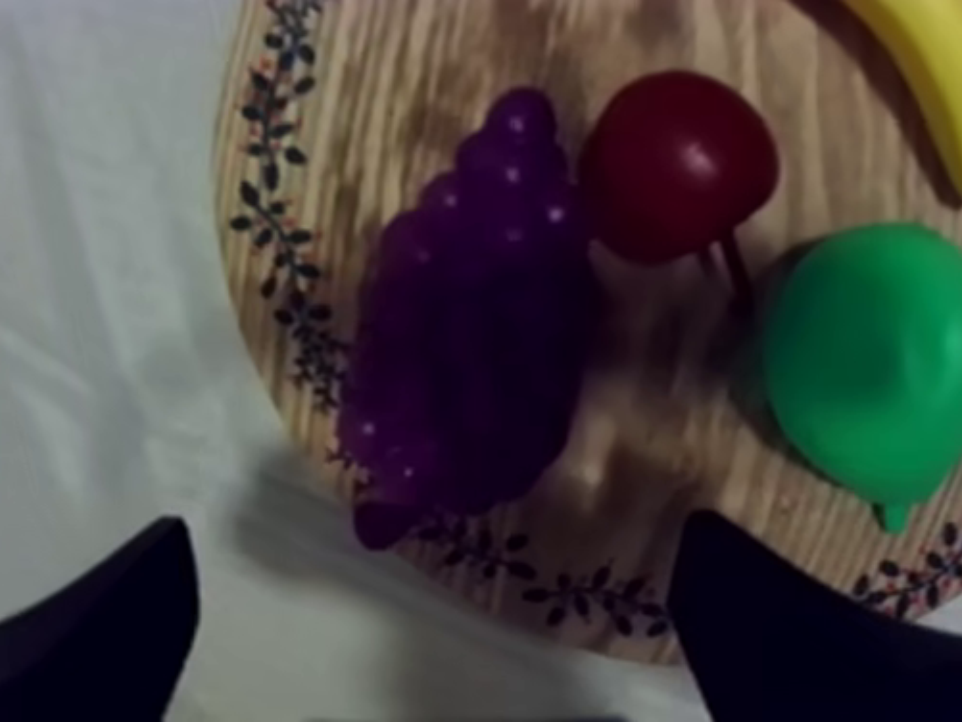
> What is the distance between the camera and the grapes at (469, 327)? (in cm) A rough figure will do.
20 centimeters.
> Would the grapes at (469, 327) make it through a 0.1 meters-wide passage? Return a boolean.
True
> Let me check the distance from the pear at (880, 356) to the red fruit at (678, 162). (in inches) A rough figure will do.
3 inches.
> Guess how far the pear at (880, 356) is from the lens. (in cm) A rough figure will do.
15 centimeters.
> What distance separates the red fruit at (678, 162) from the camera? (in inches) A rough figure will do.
7 inches.
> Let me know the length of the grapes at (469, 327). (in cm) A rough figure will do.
13 centimeters.
